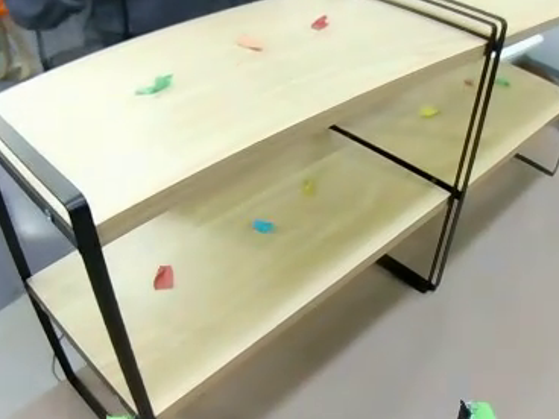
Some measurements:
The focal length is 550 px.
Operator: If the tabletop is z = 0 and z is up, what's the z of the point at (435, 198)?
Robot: 158 mm
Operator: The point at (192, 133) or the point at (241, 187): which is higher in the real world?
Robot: The point at (192, 133)
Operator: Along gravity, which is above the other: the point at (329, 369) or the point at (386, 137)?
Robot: The point at (386, 137)
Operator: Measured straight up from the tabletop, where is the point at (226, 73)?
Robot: 340 mm
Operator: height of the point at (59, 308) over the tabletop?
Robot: 161 mm
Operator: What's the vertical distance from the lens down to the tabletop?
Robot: 513 mm
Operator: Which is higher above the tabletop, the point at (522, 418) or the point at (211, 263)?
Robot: The point at (211, 263)
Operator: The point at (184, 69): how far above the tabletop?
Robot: 340 mm
